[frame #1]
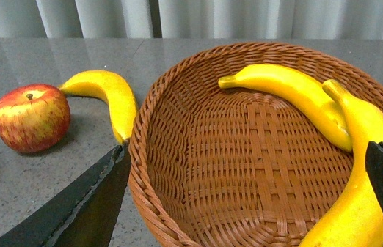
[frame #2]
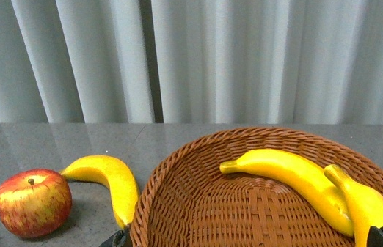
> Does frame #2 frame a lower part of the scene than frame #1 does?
No
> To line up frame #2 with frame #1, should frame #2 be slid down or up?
Up
